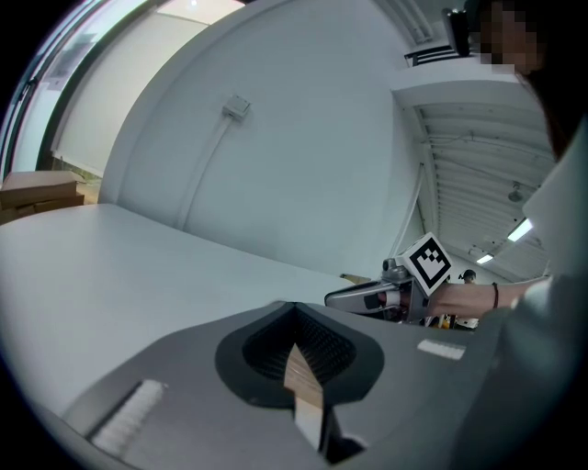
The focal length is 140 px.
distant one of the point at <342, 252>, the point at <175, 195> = point at <342, 252>
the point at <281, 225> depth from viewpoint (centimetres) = 65.2
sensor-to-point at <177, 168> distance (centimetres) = 37.8
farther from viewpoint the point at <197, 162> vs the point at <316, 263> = point at <316, 263>
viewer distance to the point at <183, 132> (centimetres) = 34.4
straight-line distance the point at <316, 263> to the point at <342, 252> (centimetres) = 23.5
